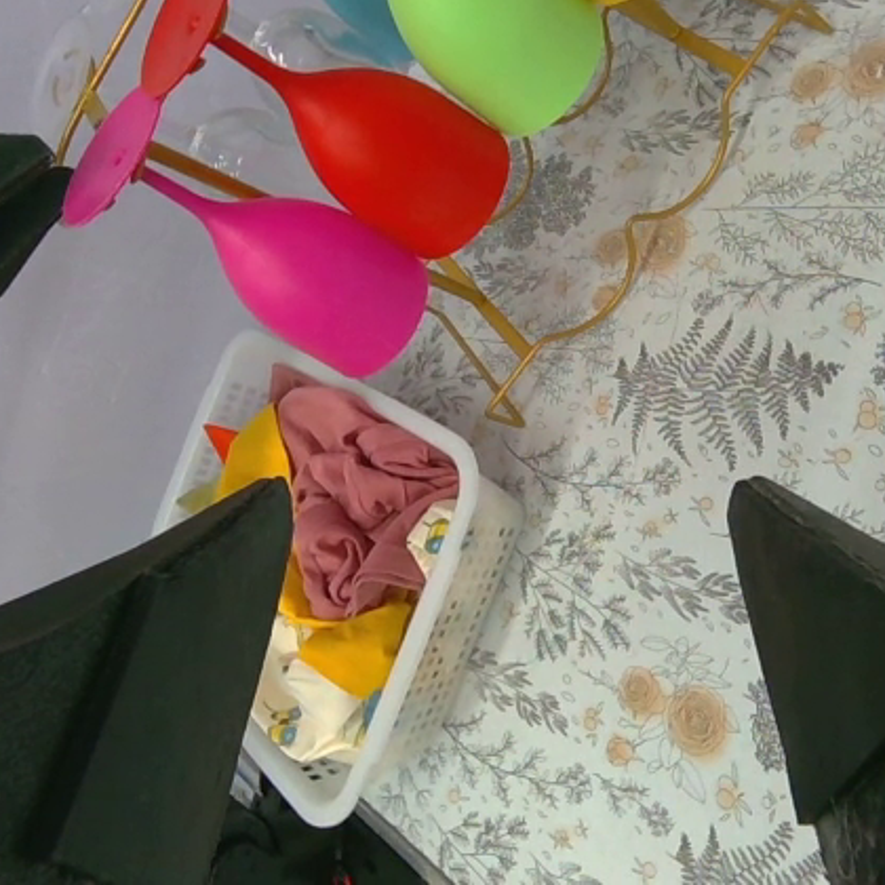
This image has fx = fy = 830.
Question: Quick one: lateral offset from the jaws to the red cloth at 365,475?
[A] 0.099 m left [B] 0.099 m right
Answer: A

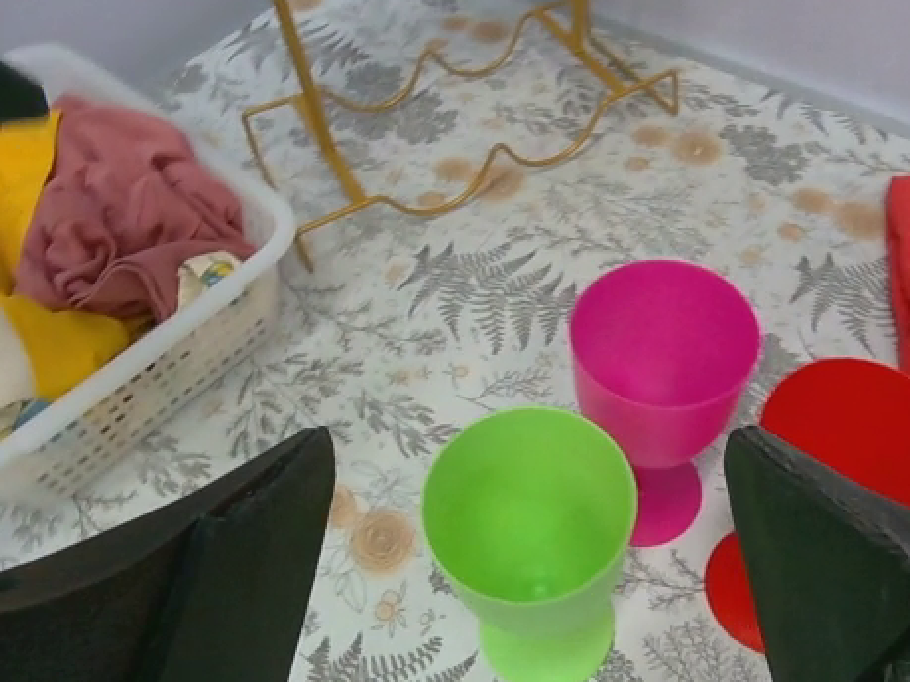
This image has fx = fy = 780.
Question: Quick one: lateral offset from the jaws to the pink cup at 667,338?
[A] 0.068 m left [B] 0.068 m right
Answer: B

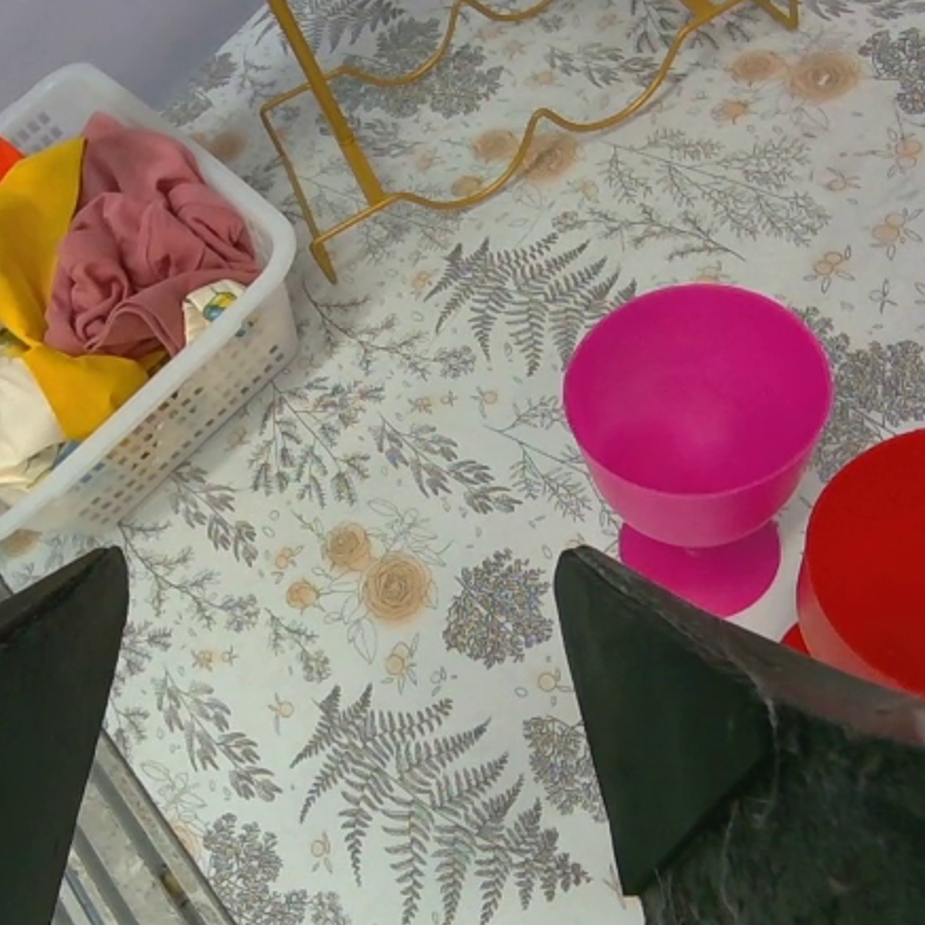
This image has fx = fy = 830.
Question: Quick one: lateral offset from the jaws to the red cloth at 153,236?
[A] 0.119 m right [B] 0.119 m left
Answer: B

